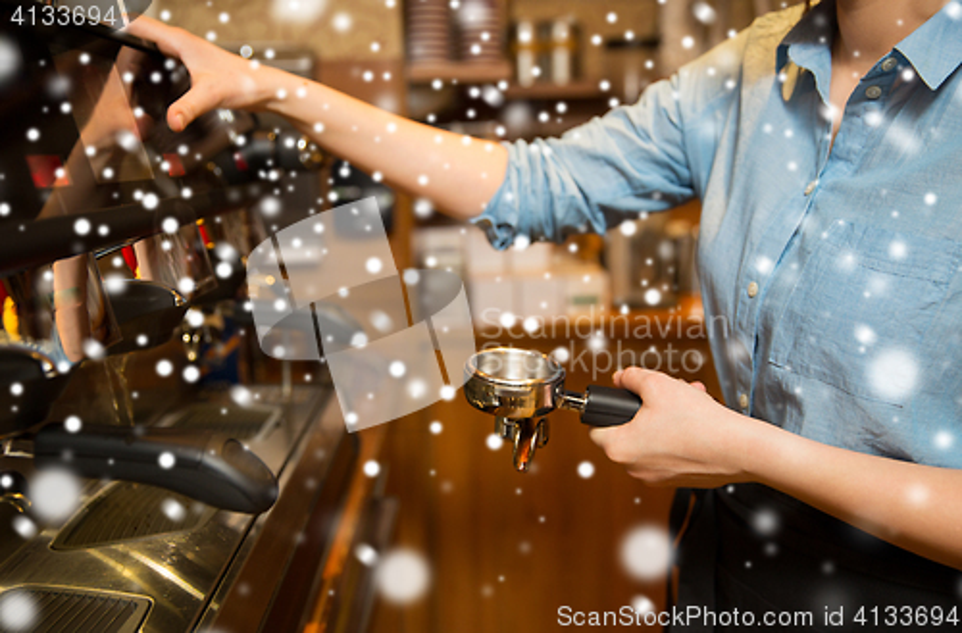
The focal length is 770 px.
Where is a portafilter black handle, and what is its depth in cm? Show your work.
Pixel: (164, 462)
Endpoints: (35, 437), (276, 483)
Size in the image = sqrt((276 - 35)**2 + (483 - 437)**2) = 245 px
Physical size ~ 12.5 cm
Distance = focal length * physical size / size in the image = 770 * 12.5 / 245 = 39.3 cm
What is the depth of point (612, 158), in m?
0.565
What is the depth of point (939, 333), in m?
0.403
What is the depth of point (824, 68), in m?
0.465
